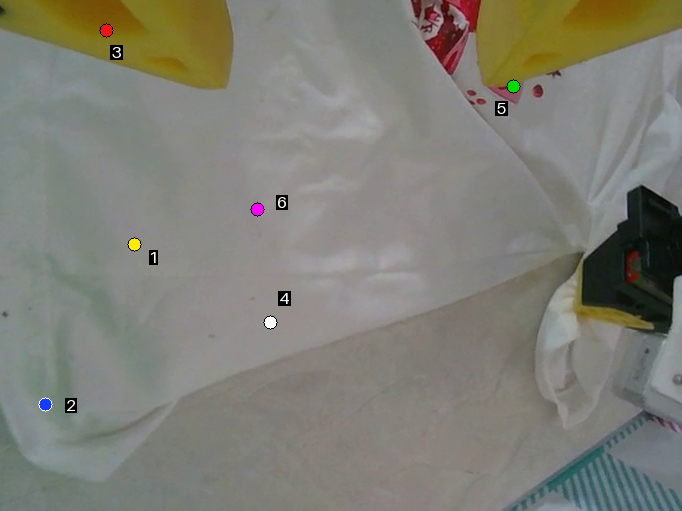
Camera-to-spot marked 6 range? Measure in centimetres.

24.7 centimetres

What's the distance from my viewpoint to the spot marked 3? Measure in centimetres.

7.1 centimetres

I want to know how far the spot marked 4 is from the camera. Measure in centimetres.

26.3 centimetres

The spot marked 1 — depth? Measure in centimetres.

22.1 centimetres

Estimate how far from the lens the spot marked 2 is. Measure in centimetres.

21.5 centimetres

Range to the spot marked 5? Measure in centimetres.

32.1 centimetres

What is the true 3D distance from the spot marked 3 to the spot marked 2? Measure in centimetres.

19.6 centimetres

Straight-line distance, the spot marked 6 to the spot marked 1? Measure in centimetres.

5.9 centimetres

